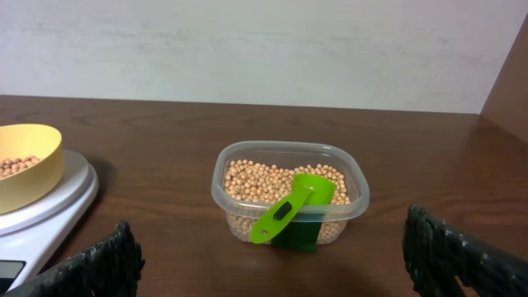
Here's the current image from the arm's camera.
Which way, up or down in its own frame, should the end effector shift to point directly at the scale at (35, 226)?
Down

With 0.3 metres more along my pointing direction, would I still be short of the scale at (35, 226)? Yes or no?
No

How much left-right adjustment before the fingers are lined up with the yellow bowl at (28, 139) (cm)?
Left: 28.3 centimetres

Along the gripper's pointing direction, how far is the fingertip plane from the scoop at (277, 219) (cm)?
Approximately 9.9 centimetres

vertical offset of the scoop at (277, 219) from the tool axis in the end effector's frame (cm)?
Down: 7.0 centimetres

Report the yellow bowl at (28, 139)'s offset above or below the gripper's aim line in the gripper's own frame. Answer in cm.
Down: 5.4 centimetres

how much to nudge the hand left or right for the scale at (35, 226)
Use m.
Left: 0.230 metres

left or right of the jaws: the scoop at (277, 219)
Right

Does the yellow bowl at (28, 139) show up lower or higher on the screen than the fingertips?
Higher

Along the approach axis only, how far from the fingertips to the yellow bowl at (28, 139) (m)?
Approximately 0.221 metres

